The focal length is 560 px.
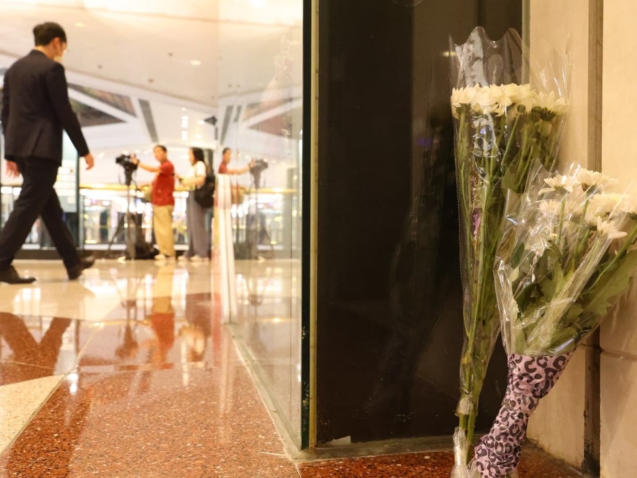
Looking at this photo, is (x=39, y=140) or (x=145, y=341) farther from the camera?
(x=39, y=140)

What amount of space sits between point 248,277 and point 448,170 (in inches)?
43.4

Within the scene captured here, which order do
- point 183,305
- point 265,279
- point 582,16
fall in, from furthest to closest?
1. point 183,305
2. point 265,279
3. point 582,16

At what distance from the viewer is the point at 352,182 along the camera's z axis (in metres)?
1.02

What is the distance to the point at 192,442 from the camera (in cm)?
112

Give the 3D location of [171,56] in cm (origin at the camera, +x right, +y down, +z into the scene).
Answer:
(-205, -254, 786)

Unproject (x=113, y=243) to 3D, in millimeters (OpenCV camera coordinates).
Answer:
(-3637, 75, 10058)

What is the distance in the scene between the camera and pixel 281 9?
1.26 metres

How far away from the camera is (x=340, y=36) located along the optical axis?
1.01 metres

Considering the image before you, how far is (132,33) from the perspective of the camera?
699cm

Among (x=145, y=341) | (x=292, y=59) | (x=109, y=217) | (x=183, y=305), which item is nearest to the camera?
(x=292, y=59)

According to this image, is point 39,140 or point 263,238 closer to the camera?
point 263,238

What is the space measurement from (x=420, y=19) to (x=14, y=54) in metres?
8.44

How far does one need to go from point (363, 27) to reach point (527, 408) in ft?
2.29

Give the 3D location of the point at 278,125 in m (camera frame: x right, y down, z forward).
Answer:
(-0.10, -0.27, 1.34)

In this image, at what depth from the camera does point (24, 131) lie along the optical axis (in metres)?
3.68

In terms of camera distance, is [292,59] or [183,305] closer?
[292,59]

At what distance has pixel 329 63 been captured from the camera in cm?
101

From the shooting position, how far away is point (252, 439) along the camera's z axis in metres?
1.14

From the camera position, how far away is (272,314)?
4.66 feet

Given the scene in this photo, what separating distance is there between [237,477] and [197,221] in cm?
678

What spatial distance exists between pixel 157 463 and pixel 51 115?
3.34 m

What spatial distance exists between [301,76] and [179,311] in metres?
2.12
